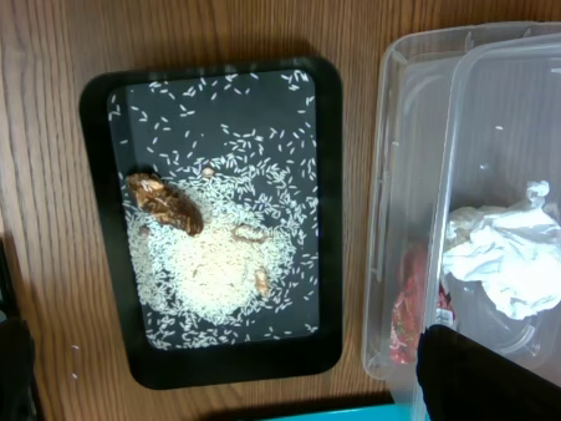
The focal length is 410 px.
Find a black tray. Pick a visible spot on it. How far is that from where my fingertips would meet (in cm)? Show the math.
Where the fingertips would meet: pixel (224, 341), depth ~ 9.5 cm
Black tray: pixel (305, 354), depth ~ 39.4 cm
Ahead = object depth - fingertip depth = 39.4 - 9.5 = 29.9 cm
Right of the fingertips ~ 7.6 cm
Down from the fingertips ~ 11.9 cm
Distance = sqrt(ahead**2 + right**2 + down**2) = sqrt(29.9**2 + 7.6**2 + 11.9**2) = 33.1 cm
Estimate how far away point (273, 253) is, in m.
0.361
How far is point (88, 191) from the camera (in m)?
0.340
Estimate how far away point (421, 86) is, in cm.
31.4
